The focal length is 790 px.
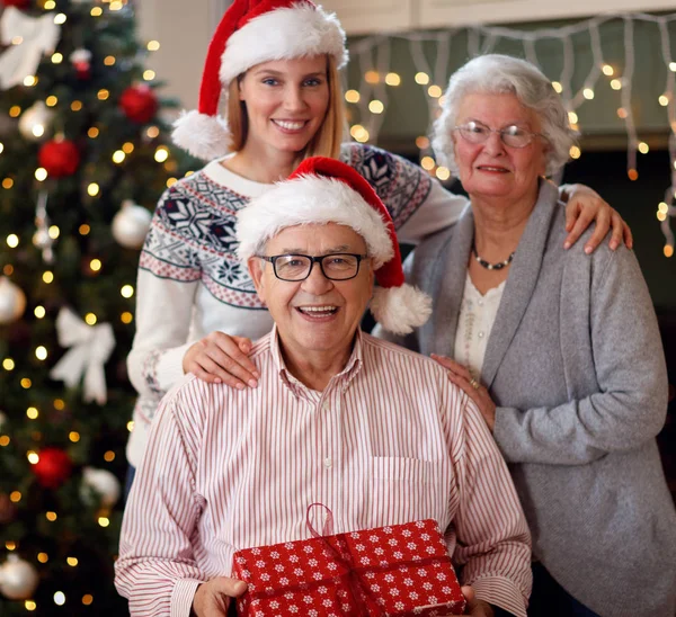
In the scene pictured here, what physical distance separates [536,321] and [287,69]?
81 centimetres

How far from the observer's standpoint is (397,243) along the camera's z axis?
1774mm

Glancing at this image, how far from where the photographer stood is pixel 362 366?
5.59 ft

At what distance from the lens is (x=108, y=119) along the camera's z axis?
278cm

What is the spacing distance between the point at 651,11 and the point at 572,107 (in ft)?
1.57

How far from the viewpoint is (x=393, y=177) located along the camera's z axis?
203 cm

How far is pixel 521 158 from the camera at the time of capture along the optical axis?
1783 millimetres

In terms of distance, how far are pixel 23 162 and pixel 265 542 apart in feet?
6.05

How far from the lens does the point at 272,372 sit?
166 cm

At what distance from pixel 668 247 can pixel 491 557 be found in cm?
233

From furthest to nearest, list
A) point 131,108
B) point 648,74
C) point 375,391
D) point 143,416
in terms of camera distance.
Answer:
point 648,74
point 131,108
point 143,416
point 375,391

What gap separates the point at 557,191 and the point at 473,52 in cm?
188

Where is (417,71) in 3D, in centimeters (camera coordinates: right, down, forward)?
(37, -112, 372)

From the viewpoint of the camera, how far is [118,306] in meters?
2.86

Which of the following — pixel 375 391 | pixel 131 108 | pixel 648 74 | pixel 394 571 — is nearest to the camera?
pixel 394 571

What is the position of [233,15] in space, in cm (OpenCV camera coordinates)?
(-25, -72, 193)

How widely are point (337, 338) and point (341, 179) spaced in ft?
1.12

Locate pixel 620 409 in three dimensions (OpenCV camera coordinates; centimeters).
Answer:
(59, 21, 165)

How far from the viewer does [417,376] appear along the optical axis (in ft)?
5.66

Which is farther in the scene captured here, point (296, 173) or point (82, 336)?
point (82, 336)

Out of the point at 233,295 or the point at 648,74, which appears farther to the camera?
the point at 648,74

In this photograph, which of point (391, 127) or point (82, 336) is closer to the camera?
point (82, 336)

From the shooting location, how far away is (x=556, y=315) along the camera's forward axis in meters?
1.76
